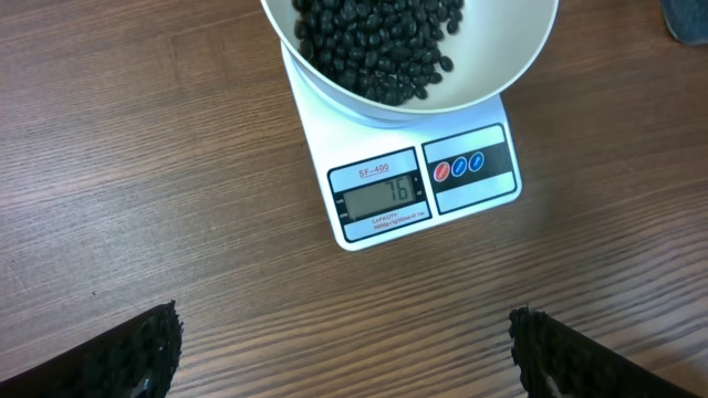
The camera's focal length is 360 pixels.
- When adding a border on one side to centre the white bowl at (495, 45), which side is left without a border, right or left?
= left
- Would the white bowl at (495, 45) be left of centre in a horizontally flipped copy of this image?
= yes
